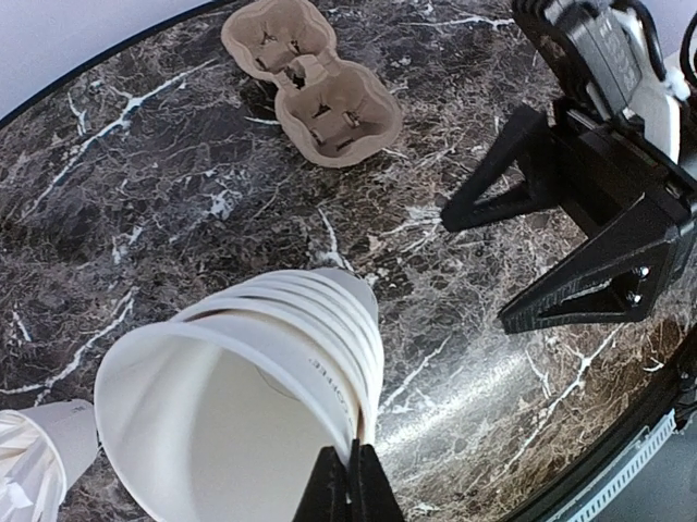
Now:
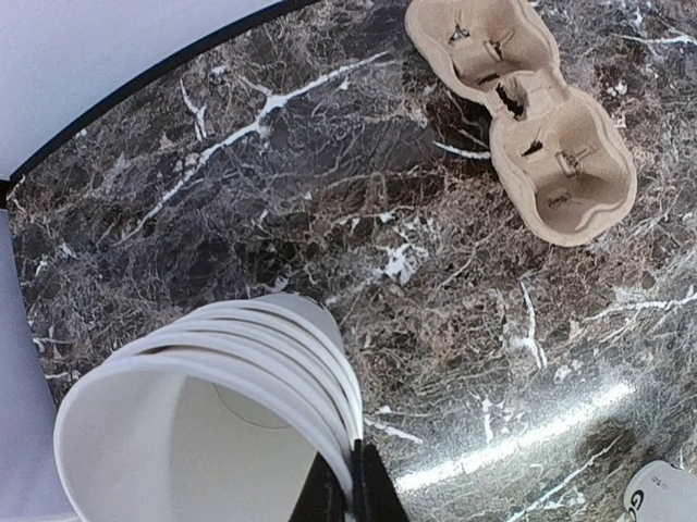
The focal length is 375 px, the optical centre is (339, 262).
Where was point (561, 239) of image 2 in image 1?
[332, 162]
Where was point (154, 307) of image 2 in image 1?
[45, 266]
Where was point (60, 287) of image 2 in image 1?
out of view
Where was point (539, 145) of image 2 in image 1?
[327, 108]
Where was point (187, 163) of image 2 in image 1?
[71, 153]
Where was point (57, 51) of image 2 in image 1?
out of view
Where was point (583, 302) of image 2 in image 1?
[378, 220]
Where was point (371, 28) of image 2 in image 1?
[205, 43]
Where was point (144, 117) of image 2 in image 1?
[40, 123]
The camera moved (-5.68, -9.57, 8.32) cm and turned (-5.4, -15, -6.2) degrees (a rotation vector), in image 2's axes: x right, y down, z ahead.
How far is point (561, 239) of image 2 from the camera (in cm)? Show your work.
Same point in image 1: (332, 162)
Lens distortion: too large to triangulate
Depth by eye ≈ 21.1 cm
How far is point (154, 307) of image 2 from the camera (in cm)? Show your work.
Same point in image 1: (45, 266)
Lens distortion: too large to triangulate
Depth by eye ≈ 29.5 cm
